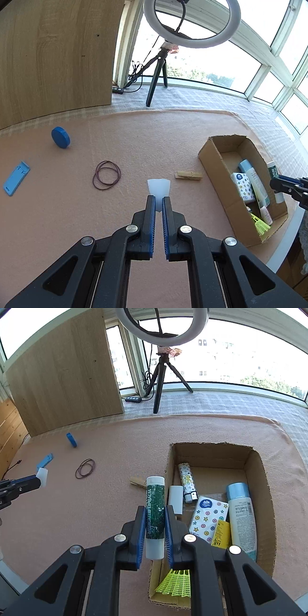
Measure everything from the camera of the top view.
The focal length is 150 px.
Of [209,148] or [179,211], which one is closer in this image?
[179,211]

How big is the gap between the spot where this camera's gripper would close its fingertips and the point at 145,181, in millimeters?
150

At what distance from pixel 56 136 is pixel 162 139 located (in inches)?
9.73

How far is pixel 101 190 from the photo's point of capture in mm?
243

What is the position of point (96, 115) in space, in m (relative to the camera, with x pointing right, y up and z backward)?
(-0.155, 0.104, -0.363)

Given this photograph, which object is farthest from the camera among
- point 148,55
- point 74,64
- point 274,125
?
point 274,125

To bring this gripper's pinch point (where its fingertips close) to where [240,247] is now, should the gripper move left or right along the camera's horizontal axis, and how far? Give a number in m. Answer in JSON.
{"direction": "right", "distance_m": 0.038}

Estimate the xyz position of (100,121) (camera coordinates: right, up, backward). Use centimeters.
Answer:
(-13.7, 8.3, -34.8)

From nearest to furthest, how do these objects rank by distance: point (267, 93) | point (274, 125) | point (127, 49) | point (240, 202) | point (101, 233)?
point (101, 233) → point (240, 202) → point (127, 49) → point (274, 125) → point (267, 93)

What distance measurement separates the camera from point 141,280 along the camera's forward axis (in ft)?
0.532

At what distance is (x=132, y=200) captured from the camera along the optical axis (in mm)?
247

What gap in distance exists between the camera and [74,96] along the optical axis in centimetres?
33.5

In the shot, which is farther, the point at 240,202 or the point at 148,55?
the point at 148,55

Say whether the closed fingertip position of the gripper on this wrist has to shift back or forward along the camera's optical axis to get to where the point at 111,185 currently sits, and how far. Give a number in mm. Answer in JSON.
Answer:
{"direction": "forward", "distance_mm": 123}

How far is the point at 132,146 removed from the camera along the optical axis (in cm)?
32.3

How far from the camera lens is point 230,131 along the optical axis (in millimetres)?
478

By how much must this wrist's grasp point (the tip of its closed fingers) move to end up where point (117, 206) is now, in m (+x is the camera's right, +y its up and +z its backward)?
(-0.067, -0.048, -0.105)

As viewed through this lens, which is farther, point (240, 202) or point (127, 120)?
point (127, 120)

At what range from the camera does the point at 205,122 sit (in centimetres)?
46.4

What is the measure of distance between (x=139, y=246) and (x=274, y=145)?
799 mm

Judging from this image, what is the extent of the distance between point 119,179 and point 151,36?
482 mm

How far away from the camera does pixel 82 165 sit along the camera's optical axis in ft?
0.866

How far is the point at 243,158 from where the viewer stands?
1.248 feet

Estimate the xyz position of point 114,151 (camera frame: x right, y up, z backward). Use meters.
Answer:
(-0.084, 0.005, -0.303)

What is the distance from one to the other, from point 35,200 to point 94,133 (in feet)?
0.657

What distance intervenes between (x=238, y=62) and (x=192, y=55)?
0.345 metres

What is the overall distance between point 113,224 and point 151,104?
37.0 cm
